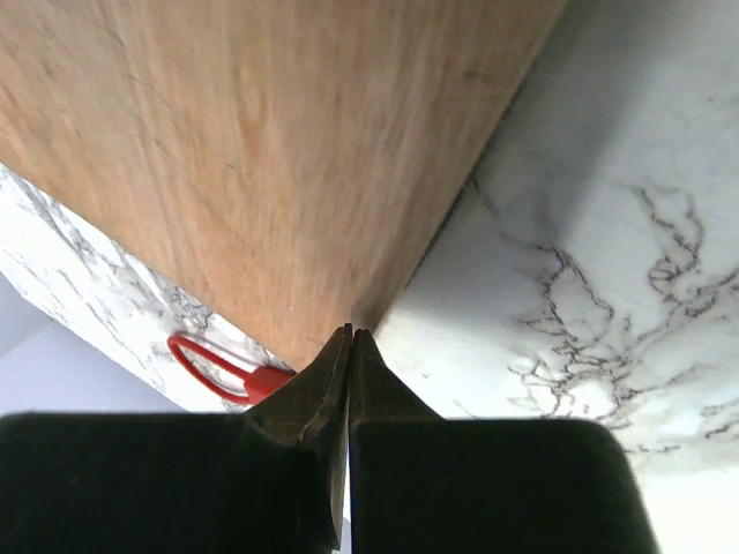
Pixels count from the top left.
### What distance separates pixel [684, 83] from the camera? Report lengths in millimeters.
In this image, the depth of pixel [684, 83] is roughly 75mm.

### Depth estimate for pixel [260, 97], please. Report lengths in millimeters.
Relative to the camera, pixel [260, 97] sits at a depth of 111mm.

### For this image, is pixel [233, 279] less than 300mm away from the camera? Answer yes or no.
yes

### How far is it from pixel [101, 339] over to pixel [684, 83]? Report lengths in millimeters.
distance from pixel [101, 339] to pixel [684, 83] is roughly 512mm

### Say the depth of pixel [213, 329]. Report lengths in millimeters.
The camera is separated from pixel [213, 329] by 270mm.

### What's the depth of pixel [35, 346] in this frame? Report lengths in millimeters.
Pixel [35, 346] appears at a camera distance of 561mm.

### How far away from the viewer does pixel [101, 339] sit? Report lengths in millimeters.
Looking through the camera, pixel [101, 339] is about 457mm away.

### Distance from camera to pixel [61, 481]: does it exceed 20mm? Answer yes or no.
yes

